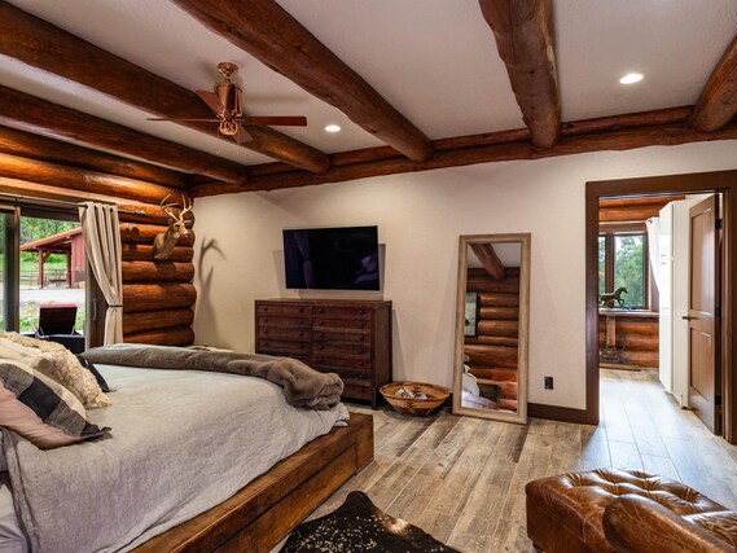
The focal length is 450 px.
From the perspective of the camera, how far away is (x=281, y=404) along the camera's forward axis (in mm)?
2456

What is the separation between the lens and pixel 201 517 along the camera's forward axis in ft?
5.90

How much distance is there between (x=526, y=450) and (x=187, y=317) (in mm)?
4407

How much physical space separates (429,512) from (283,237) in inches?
143

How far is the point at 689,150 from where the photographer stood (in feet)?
12.3

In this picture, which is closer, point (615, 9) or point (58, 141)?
point (615, 9)

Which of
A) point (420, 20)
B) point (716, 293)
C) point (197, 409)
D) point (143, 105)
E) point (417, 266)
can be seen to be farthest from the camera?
point (417, 266)

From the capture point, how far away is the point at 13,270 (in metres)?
4.08

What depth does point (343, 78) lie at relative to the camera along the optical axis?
2824mm

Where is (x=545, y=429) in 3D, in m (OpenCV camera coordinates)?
(1.49, 1.29, 3.89)

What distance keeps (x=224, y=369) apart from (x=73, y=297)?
3075 mm

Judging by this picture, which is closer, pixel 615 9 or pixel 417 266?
pixel 615 9

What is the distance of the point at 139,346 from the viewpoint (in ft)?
10.5

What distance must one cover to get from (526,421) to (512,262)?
144 centimetres

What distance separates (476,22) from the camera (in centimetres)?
241

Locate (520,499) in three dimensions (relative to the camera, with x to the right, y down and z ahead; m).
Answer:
(0.87, 1.29, 2.66)

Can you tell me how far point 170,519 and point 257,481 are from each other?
0.46m

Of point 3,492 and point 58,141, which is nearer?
point 3,492

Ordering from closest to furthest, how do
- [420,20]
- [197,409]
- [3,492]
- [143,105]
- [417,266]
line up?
[3,492] → [197,409] → [420,20] → [143,105] → [417,266]

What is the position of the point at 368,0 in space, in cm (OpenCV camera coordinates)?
(0, -134, 221)

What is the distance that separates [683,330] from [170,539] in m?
4.86

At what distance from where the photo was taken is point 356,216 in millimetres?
5026

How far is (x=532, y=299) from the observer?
4.26m
